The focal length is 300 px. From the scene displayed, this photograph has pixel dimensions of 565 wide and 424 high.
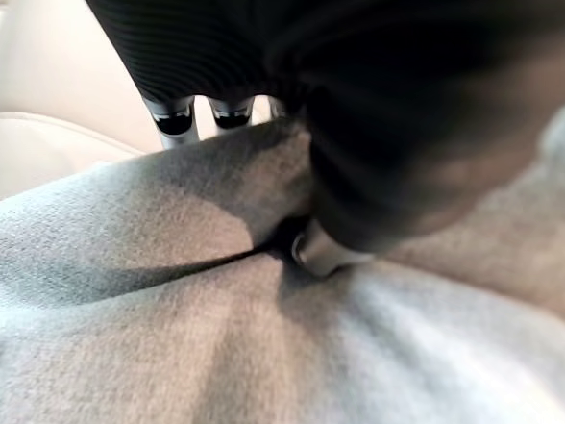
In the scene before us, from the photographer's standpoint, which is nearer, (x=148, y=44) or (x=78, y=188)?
(x=148, y=44)

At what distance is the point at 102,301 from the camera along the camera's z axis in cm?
8.3

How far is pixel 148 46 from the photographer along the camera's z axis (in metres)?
0.071

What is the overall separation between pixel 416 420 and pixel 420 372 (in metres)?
0.012

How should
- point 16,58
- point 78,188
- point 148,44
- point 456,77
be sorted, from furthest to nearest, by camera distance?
point 16,58
point 78,188
point 148,44
point 456,77

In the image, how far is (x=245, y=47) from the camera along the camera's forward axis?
0.066 metres

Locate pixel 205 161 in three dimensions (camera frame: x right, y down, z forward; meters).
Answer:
(-0.024, -0.015, 0.094)

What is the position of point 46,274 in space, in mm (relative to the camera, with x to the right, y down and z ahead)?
(-66, 18, 83)

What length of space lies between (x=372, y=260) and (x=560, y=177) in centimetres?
6.8

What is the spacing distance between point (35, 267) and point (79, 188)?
0.083ft

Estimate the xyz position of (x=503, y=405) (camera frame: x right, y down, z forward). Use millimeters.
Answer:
(62, 54, 80)

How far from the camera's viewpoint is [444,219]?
66 millimetres

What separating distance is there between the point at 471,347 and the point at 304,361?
52mm

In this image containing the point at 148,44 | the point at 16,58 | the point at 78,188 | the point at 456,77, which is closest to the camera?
the point at 456,77

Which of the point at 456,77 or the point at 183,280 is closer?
the point at 456,77

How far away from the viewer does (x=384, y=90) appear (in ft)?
0.160

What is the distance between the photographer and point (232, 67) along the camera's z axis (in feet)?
0.248

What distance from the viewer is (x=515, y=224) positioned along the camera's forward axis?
10.2cm

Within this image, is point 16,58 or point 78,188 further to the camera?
point 16,58

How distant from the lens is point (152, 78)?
0.278 ft

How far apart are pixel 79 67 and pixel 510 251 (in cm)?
41.1

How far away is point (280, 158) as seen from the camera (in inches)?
3.75
